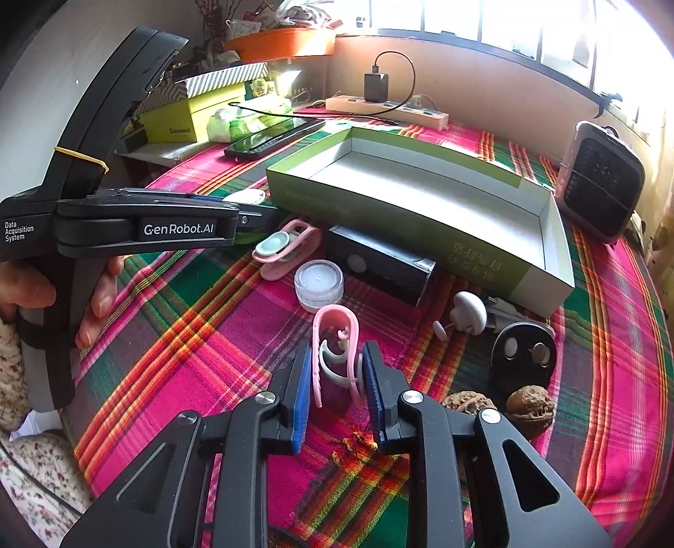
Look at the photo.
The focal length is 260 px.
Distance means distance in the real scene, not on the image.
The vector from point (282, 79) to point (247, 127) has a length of 25.6 cm.
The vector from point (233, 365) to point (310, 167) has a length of 19.6 cm.
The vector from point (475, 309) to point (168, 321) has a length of 18.3 cm.
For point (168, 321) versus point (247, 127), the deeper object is point (247, 127).
